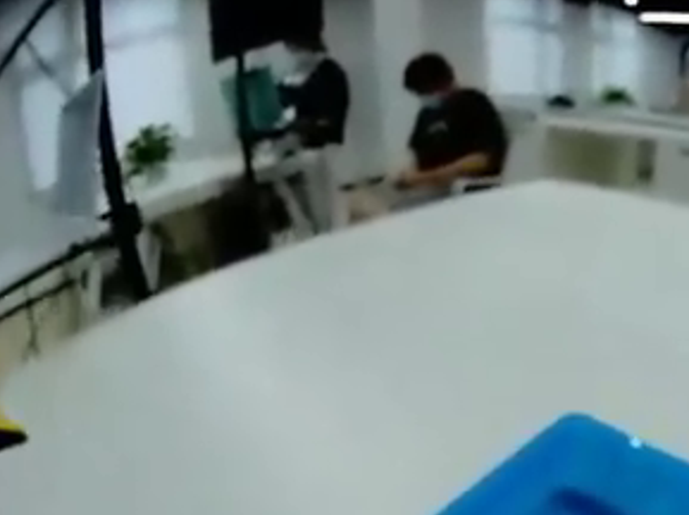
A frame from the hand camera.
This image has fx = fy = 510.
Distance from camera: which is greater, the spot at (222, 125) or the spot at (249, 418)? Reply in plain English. Farther: the spot at (222, 125)
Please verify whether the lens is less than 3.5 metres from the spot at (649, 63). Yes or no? no
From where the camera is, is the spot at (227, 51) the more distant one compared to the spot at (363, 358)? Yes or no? yes
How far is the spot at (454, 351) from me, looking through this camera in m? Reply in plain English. 0.44 metres or so.
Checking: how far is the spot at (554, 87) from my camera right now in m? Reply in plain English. Estimated at 5.08 metres.
